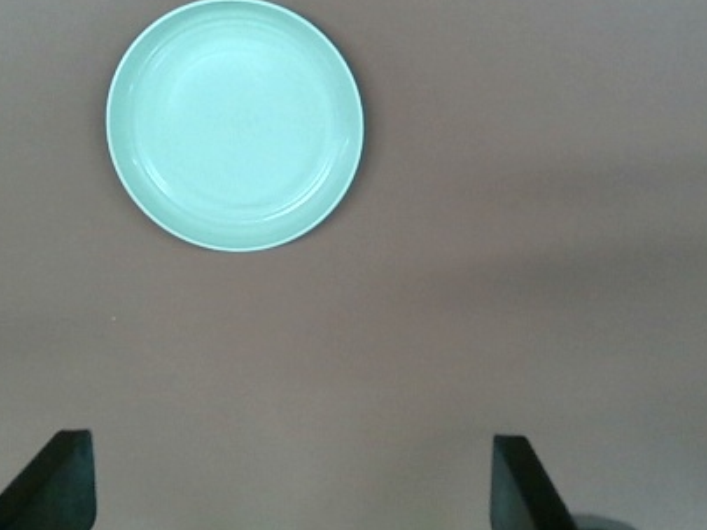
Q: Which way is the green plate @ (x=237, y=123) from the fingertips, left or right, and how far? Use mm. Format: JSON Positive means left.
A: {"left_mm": 71}
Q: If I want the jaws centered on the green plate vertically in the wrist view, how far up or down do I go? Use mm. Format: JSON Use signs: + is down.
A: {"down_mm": -80}
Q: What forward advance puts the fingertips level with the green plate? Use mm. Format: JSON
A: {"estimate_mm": 393}
